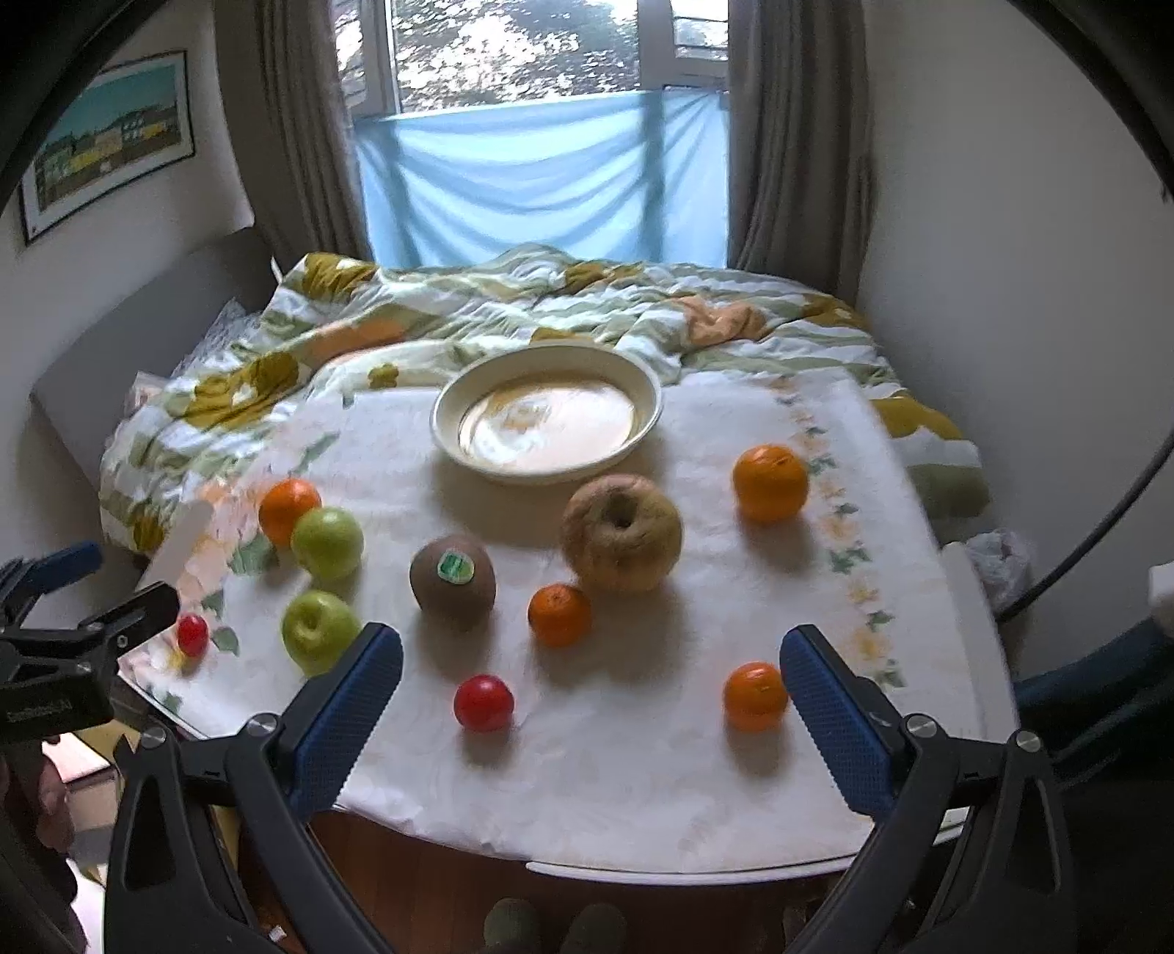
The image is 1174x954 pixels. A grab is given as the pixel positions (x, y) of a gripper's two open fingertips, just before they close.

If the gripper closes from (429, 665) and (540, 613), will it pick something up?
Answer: No

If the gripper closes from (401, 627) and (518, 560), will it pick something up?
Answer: Yes

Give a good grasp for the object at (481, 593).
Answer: [[409, 621], [511, 569]]

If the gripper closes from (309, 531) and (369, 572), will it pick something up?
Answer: Yes

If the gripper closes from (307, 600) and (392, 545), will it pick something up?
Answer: No

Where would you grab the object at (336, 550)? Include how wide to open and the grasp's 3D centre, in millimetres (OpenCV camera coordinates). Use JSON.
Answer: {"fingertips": [[296, 581], [372, 522]], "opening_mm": 74, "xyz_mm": [-184, 36, 288]}

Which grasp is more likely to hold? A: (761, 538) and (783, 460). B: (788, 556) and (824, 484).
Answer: A

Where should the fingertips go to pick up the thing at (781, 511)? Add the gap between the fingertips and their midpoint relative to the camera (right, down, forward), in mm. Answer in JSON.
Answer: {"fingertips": [[729, 465], [812, 519]], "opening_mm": 76, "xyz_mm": [132, -8, 310]}

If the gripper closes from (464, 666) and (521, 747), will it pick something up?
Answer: Yes

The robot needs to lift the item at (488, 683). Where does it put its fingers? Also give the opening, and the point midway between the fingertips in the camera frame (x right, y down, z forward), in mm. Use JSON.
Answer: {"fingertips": [[448, 738], [525, 680]], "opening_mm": 55, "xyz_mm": [-56, 114, 224]}

